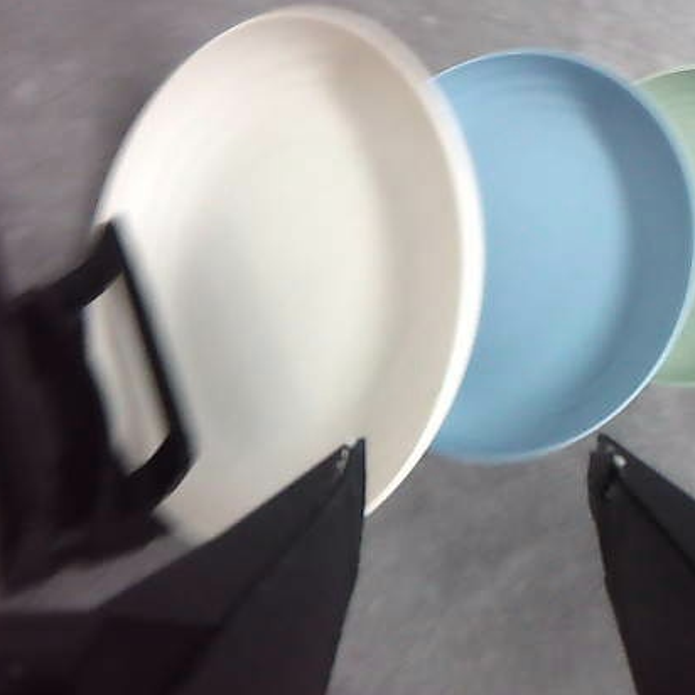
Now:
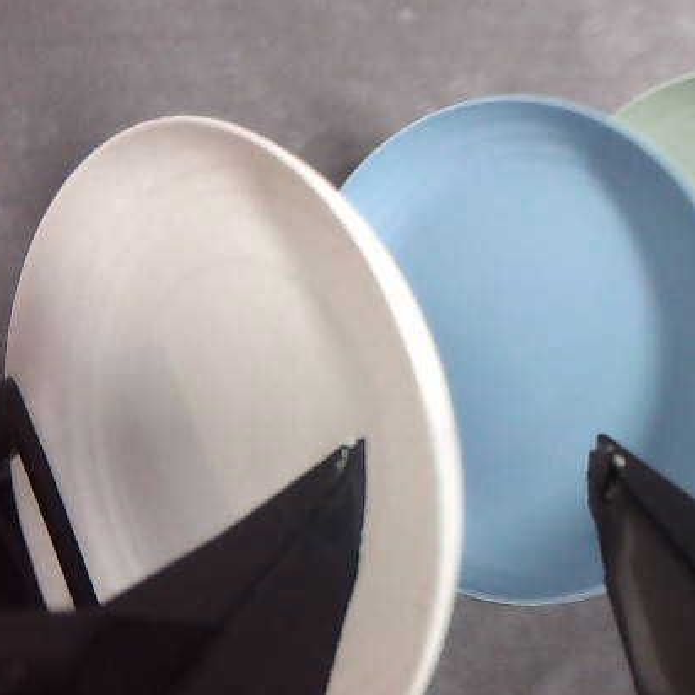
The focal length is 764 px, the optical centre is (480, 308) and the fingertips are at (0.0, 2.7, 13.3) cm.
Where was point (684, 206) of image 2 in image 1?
[666, 153]
